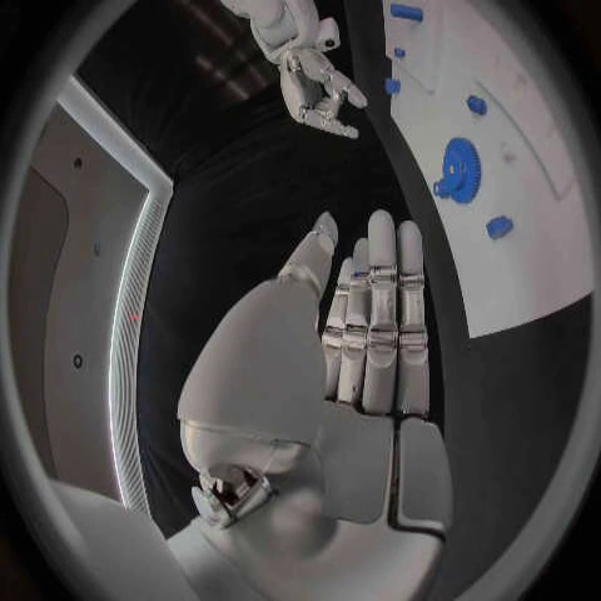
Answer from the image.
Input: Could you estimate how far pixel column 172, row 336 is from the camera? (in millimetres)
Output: 767 millimetres
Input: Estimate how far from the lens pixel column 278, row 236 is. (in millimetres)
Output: 722 millimetres
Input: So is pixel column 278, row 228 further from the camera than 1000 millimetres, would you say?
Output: Nope
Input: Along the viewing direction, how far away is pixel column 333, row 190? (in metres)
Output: 0.684 metres
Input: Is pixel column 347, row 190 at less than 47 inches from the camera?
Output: Yep
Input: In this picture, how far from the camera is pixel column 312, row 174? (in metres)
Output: 0.742 metres
